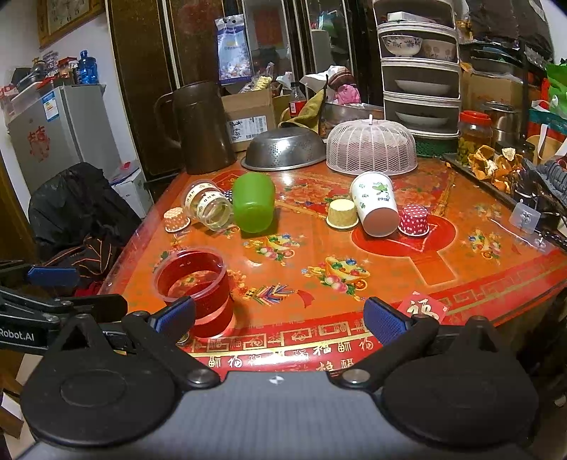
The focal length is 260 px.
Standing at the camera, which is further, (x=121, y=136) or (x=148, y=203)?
(x=121, y=136)

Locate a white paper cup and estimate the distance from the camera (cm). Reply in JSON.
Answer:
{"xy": [375, 203], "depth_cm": 32.6}

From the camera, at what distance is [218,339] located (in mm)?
254

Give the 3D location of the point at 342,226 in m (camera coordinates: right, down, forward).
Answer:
(0.091, -0.015, 0.379)

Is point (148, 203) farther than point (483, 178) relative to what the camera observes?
Yes

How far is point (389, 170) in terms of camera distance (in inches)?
19.81

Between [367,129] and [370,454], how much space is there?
57.0 cm

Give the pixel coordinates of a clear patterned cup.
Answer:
[207,205]

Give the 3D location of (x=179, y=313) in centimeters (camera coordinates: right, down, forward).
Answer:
(-4.6, 3.5, 11.1)

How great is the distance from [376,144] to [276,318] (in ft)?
1.328

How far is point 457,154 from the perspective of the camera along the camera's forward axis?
1.702 ft

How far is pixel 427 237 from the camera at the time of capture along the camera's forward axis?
1.110ft

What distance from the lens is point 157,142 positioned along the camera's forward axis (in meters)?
1.221

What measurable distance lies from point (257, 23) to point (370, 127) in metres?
0.971

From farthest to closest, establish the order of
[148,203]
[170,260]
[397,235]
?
[148,203] → [397,235] → [170,260]

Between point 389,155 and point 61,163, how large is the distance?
1.497 metres

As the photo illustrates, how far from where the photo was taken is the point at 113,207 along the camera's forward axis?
1.017m

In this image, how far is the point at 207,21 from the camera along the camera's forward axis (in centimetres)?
92.6

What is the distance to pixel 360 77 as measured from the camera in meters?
1.147

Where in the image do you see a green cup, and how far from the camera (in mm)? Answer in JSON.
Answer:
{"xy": [253, 201], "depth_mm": 374}
